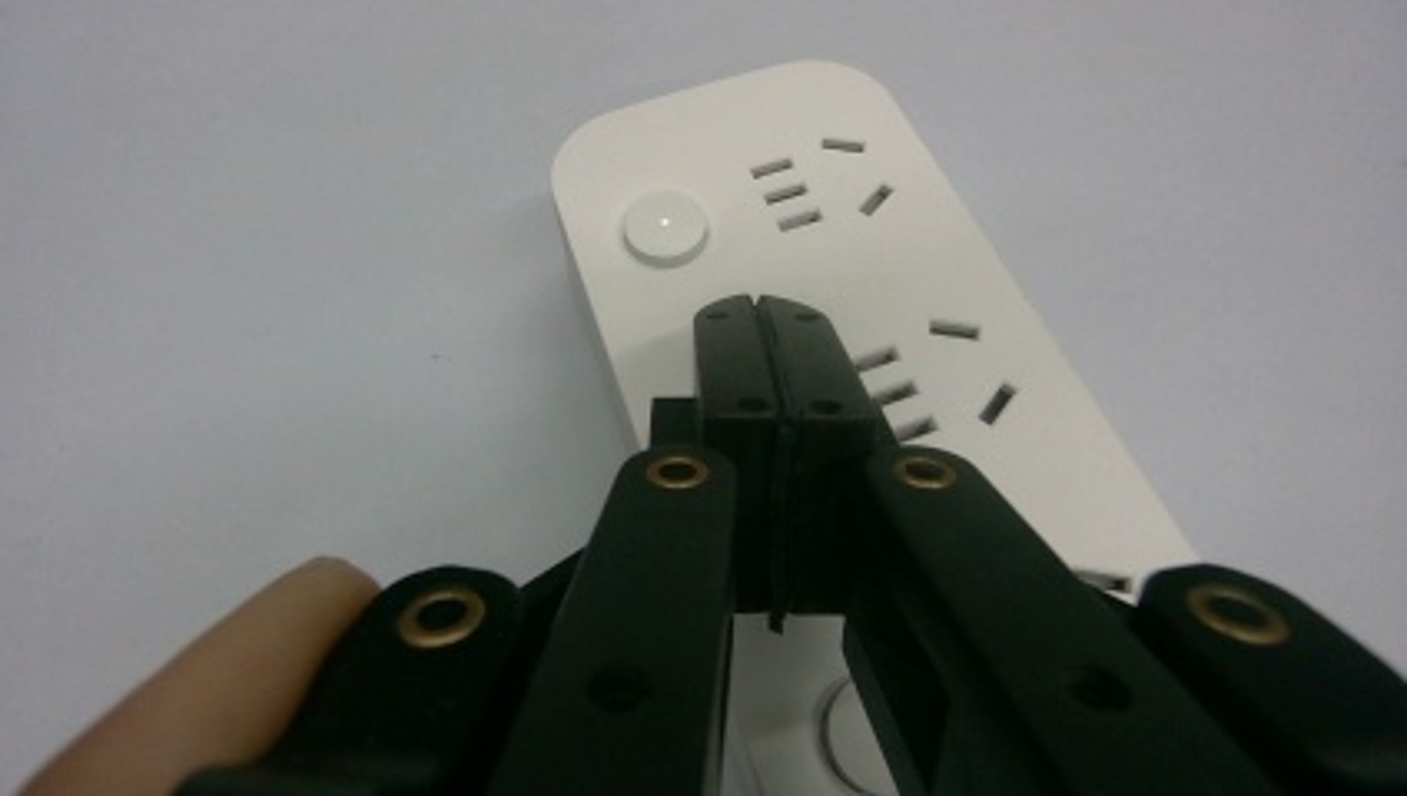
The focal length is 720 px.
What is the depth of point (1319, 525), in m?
0.133
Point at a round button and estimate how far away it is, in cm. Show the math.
Pixel: (665, 230)
Edges: (622, 227), (705, 227)
Size in the image = 705 − 622 = 83 px
Actual size ≈ 1.5 cm
Distance = focal length × actual size / size in the image = 720 × 1.5 / 83 = 13.0 cm
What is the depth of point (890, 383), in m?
0.114
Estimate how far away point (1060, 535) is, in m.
0.101
